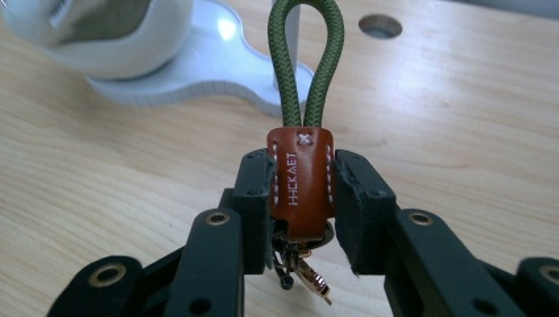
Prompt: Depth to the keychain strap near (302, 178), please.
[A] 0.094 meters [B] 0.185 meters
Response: A

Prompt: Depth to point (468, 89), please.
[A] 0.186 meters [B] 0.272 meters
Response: B

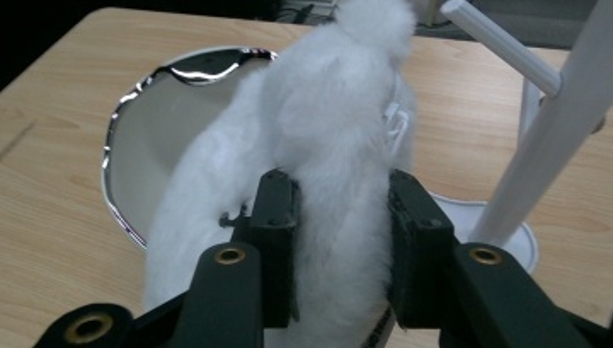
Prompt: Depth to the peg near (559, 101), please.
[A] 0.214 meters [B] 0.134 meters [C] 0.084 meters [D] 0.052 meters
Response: B

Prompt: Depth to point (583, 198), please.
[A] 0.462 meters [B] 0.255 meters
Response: B

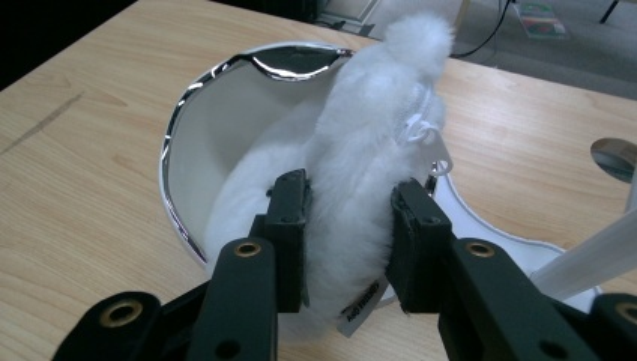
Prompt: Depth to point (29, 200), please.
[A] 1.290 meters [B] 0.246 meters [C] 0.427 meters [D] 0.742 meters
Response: B

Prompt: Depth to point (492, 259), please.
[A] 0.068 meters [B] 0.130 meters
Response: A

